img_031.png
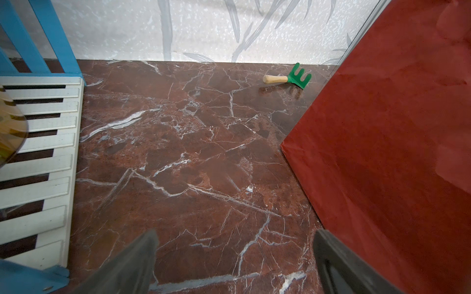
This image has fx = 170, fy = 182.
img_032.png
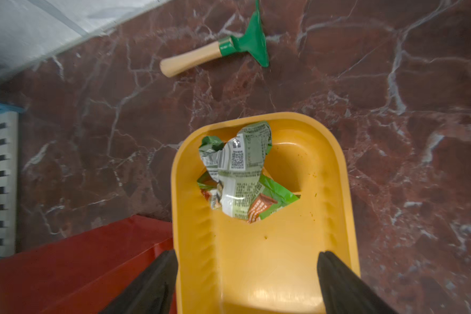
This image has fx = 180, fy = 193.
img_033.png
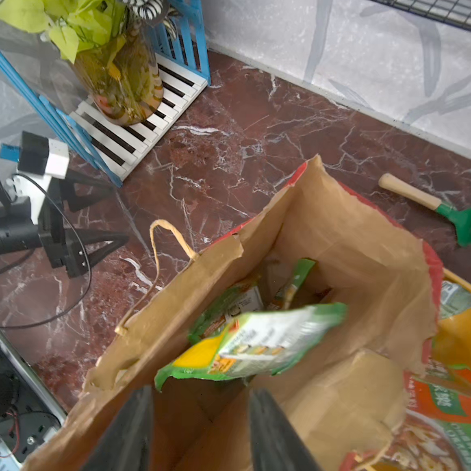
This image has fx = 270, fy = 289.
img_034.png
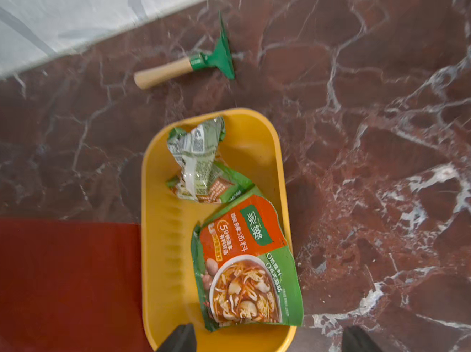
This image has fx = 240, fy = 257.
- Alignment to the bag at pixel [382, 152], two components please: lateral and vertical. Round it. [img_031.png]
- Just 16 cm to the right and 0 cm up.
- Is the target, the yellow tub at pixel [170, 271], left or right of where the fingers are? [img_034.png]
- Confirmed: left.
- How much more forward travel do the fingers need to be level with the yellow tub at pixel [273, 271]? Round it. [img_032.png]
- 7 cm forward.
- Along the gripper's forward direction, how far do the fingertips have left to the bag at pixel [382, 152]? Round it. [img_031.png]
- Around 9 cm forward.
